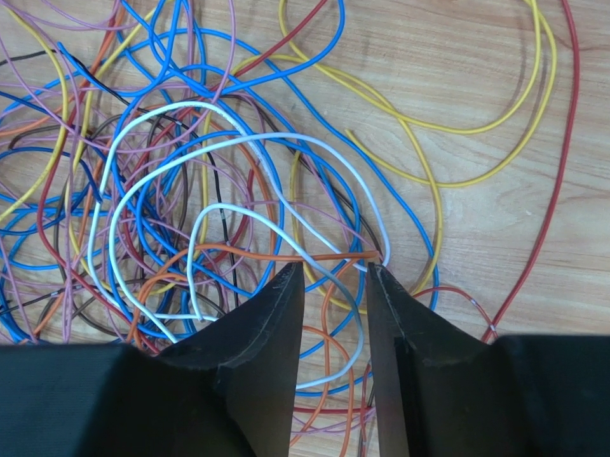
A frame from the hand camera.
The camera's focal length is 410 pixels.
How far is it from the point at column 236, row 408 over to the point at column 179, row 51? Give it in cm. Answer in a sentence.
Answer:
The vector from the point at column 236, row 408 to the point at column 179, row 51 has a length of 18.1 centimetres.
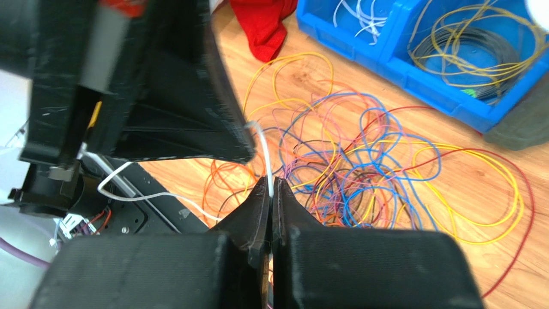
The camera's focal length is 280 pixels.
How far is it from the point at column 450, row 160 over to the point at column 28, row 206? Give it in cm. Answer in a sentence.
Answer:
The vector from the point at column 450, row 160 to the point at column 28, row 206 has a length of 52.8 centimetres.
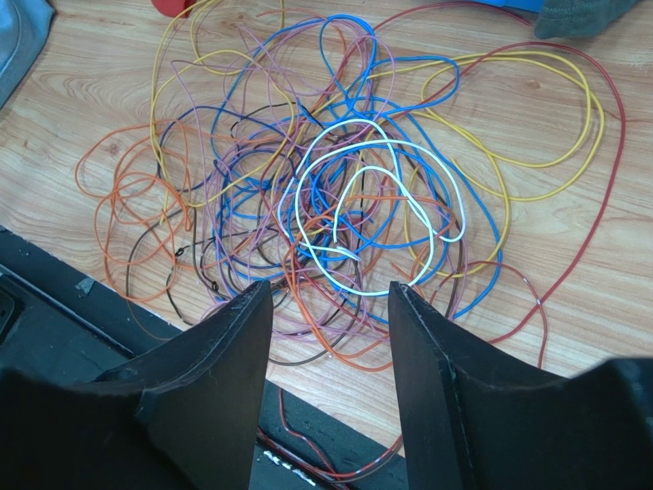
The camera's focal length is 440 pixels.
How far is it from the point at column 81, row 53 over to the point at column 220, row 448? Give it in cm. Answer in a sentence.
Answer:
The vector from the point at column 81, row 53 to the point at column 220, row 448 has a length of 54.1 centimetres.
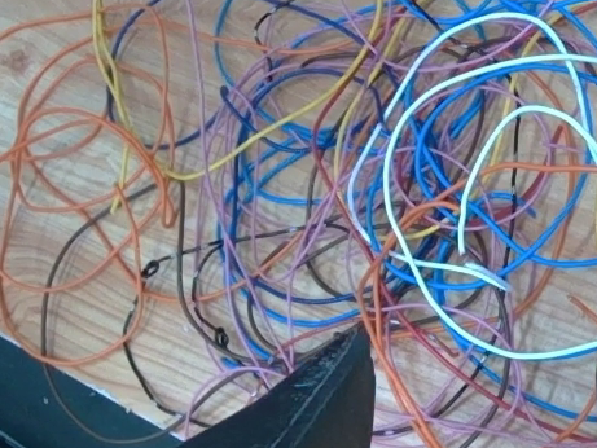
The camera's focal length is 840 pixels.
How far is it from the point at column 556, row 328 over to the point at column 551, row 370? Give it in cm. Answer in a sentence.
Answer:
The vector from the point at column 556, row 328 to the point at column 551, row 370 has a length of 1.5 centimetres.
